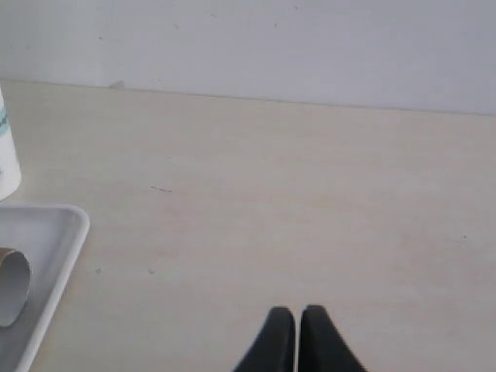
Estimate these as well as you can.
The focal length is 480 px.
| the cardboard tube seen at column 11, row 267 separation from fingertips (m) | 0.252 |
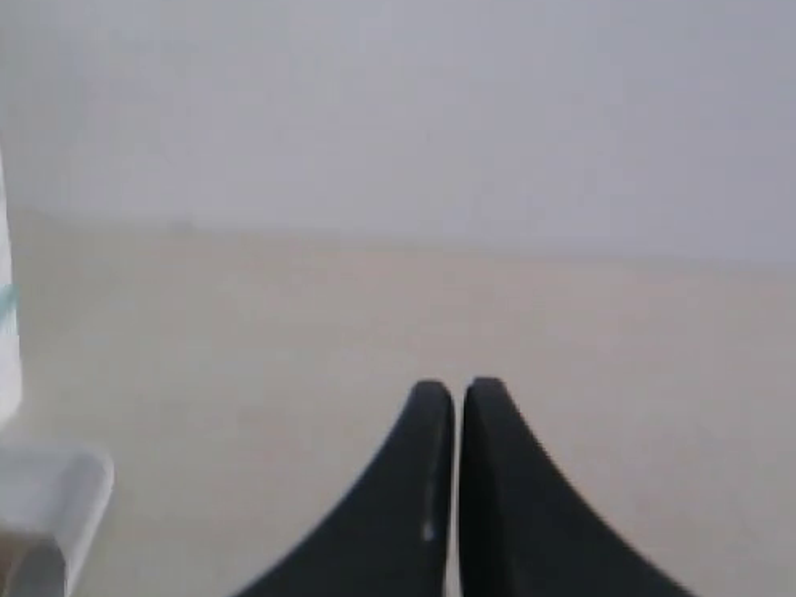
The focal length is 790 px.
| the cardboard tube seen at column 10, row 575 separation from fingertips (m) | 0.270 |
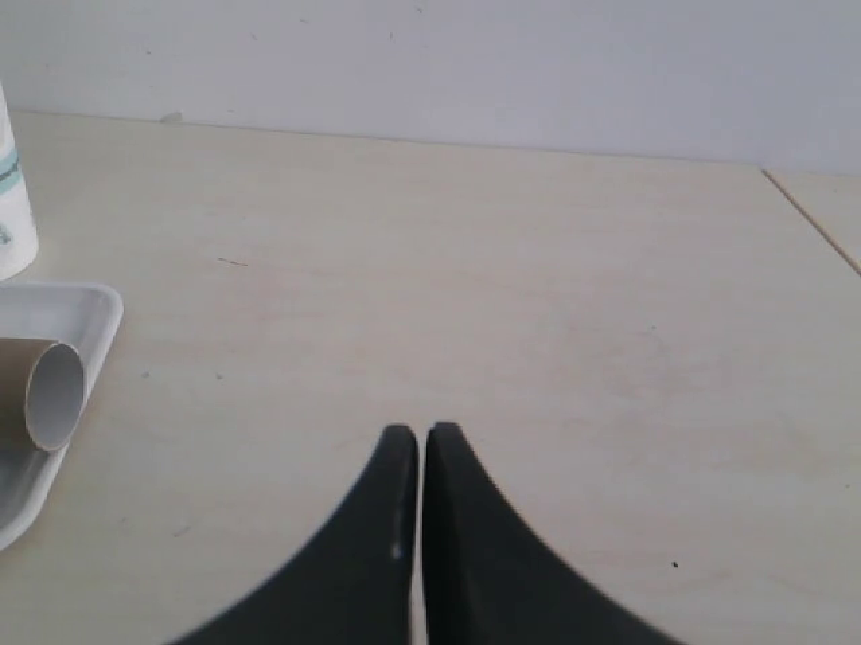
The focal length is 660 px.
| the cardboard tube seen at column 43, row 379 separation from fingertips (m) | 0.259 |
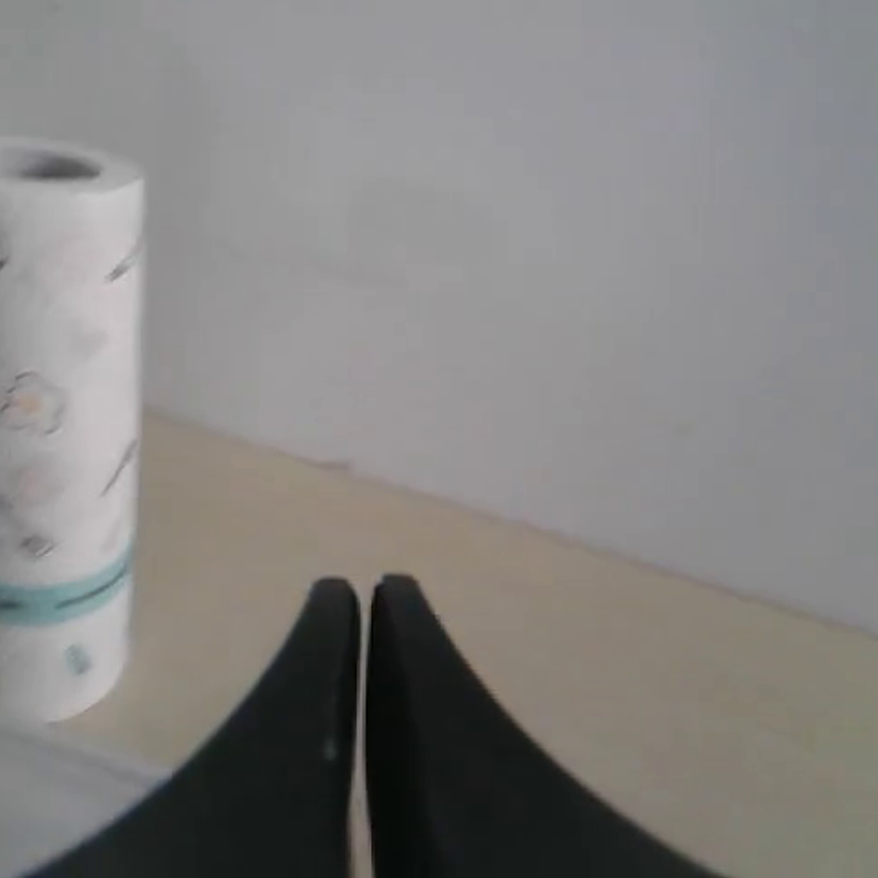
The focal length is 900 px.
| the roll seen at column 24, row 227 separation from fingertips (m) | 0.209 |
